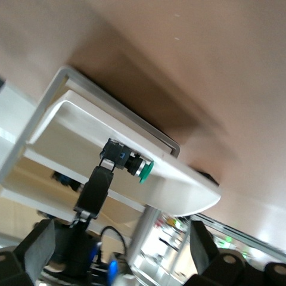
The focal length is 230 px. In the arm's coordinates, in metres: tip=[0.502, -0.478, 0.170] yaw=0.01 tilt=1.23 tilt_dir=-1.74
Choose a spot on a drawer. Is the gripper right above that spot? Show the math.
Drawer: at (123, 128)
Spot straight below the gripper: (209, 50)
Gap right in the picture ≈ -0.053 m
Gap up in the picture ≈ -0.071 m
Picture right, in the arm's axes = (cos(yaw), sin(yaw)) = (cos(0.01), sin(0.01)) = (1.000, 0.010)
Picture up, in the arm's axes = (-sin(yaw), cos(yaw)) = (-0.010, 1.000)
Move = gap right × picture right + gap up × picture up = -0.053 × (1.000, 0.010) + (-0.071) × (-0.010, 1.000) = (-0.052, -0.072) m
Target = tip + move = (0.502, -0.478) + (-0.052, -0.072) = (0.450, -0.550) m
Length of the move = √((-0.052)² + (-0.072)²) = 0.089 m
Lined up (within 0.02 m)? 0.089 ≥ 0.02, so no
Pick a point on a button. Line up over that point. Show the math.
Button: at (136, 166)
Spot straight below the gripper: (209, 50)
Gap right in the picture ≈ -0.030 m
Gap up in the picture ≈ -0.170 m
Picture right, in the arm's axes = (cos(yaw), sin(yaw)) = (cos(0.01), sin(0.01)) = (1.000, 0.010)
Picture up, in the arm's axes = (-sin(yaw), cos(yaw)) = (-0.010, 1.000)
Move = gap right × picture right + gap up × picture up = -0.030 × (1.000, 0.010) + (-0.170) × (-0.010, 1.000) = (-0.028, -0.170) m
Target = tip + move = (0.502, -0.478) + (-0.028, -0.170) = (0.474, -0.648) m
Length of the move = √((-0.028)² + (-0.170)²) = 0.172 m
Lined up already (within 0.02 m)? 0.172 ≥ 0.02, so no
